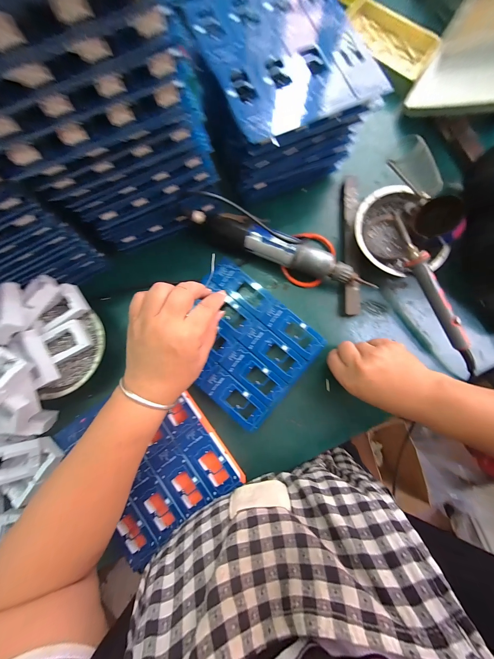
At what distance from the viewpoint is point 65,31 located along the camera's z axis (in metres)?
0.137

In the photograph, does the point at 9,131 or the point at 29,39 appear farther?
the point at 9,131

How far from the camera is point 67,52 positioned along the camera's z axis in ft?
0.476

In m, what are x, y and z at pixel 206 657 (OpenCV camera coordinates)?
(-0.025, 0.197, 0.140)

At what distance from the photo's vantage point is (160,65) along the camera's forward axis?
17.2 centimetres

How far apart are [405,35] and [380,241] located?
365 millimetres

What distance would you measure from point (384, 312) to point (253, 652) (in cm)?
36.7

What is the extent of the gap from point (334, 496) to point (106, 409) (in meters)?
0.230

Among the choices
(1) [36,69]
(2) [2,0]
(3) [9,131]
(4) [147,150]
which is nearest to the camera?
(2) [2,0]

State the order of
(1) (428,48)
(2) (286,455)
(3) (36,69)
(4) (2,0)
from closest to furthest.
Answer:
(4) (2,0), (3) (36,69), (2) (286,455), (1) (428,48)

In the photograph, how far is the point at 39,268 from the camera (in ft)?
0.960

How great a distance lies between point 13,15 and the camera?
0.408 ft

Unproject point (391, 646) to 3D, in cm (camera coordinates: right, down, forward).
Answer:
(8.5, 18.8, 13.8)

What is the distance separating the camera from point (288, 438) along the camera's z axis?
325 mm

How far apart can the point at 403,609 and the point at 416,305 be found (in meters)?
0.330

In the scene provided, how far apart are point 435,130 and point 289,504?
1.932 feet

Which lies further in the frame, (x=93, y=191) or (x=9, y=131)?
(x=93, y=191)

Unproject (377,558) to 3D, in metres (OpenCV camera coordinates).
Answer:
(0.097, 0.171, 0.174)

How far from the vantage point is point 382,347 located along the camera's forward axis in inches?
10.53

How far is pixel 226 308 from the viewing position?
350mm

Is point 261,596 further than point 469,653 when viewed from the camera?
Yes

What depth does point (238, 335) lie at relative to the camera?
0.327 meters

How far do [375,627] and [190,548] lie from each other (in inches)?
5.68
